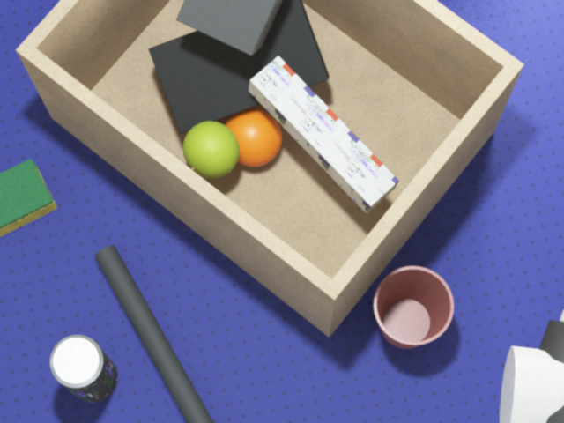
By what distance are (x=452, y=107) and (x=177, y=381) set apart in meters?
0.430

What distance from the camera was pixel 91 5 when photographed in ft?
4.865

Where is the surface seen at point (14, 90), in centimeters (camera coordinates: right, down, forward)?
(-30.5, -13.8, 165.5)

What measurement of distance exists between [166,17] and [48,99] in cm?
19.8

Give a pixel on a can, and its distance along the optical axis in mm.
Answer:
(84, 368), 1441 mm

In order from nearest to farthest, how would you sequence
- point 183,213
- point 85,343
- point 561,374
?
point 561,374 → point 85,343 → point 183,213

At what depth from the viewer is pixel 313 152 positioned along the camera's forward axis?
1514 millimetres

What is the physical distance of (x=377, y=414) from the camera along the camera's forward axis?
61.46 inches

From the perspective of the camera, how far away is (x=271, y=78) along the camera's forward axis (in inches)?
59.47

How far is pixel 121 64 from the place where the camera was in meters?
1.658

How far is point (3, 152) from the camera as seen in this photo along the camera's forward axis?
1637mm

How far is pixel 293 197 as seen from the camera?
161.8 centimetres

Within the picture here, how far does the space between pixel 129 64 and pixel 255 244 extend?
0.347 m

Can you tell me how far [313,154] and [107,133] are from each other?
216 mm

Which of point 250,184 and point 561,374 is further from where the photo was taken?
point 250,184

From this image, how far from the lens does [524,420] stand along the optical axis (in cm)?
135.0

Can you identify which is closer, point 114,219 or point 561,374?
point 561,374

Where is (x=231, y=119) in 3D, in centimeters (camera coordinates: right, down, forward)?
(-5.5, -10.0, 158.5)
